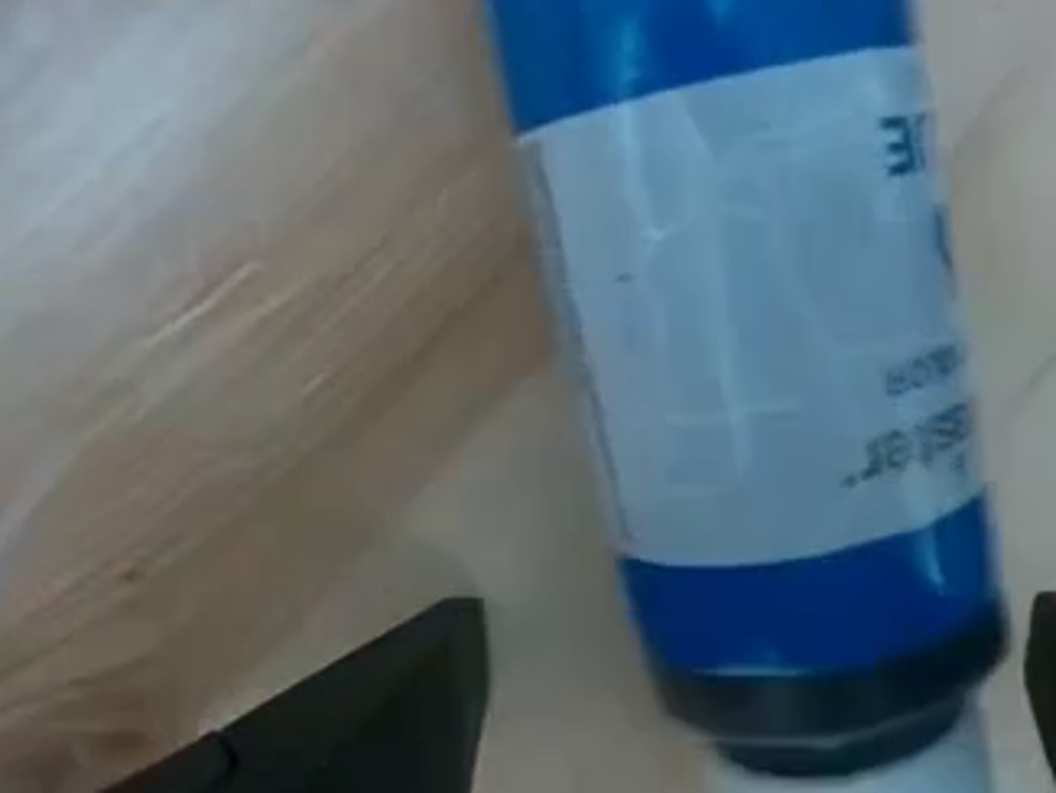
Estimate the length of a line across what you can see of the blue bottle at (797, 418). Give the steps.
True span: about 3.1 cm
Edge pixels: (600, 459), (966, 384)
Apparent span = sqrt((966 - 600)^2 + (459 - 384)^2) = 374 px
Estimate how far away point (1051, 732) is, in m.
0.102
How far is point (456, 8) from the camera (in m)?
0.098
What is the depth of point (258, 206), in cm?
9.6
